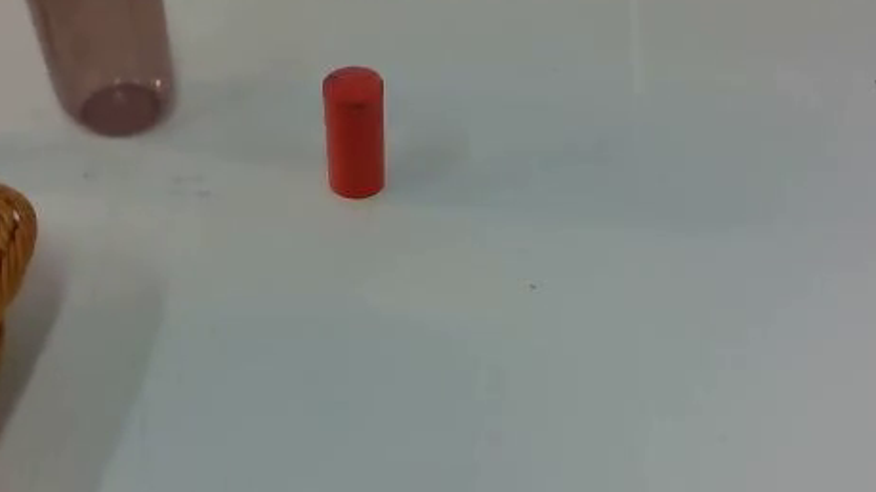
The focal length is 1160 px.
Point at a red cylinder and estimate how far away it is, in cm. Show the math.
Location: (352, 88)
Edges: (352, 67), (356, 197)
Apparent size = sqrt((356 - 352)^2 + (197 - 67)^2) = 130 px
Actual size: about 6.4 cm
Depth = focal length * actual size / apparent size = 1160 * 6.4 / 130 = 57.1 cm
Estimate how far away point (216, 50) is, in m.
0.69
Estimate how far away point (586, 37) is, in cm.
69.1
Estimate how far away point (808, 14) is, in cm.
70.5
